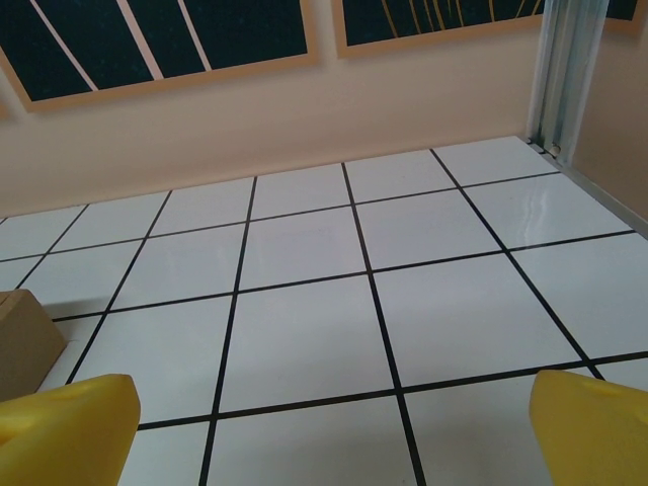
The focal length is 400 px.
Input: In which lateral direction, left or right, does the cardboard box at [32, 343] sit relative to the gripper? Use a full sentence.
Output: To reach the cardboard box at [32, 343], the hand has to go left.
Input: Find the distance between the cardboard box at [32, 343] and the camera. Use a full sentence.
Output: From where the picture was taken, the cardboard box at [32, 343] is about 24.6cm away.
